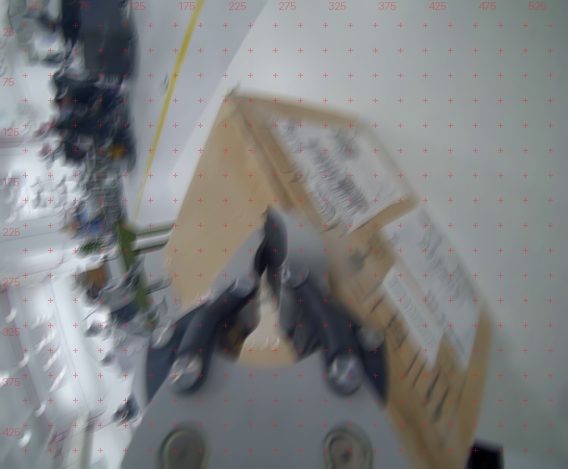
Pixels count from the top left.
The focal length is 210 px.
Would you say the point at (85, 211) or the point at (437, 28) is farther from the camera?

The point at (85, 211) is further.

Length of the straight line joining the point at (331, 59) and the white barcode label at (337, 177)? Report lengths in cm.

17.4 centimetres or so.

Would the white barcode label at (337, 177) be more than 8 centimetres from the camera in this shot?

Yes.

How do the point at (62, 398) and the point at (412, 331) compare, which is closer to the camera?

The point at (412, 331), it seems.

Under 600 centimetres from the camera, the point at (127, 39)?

Yes.

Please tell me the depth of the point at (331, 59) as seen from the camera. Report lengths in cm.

Roughly 22.4 centimetres from the viewpoint.

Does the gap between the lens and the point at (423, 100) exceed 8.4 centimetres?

Yes.

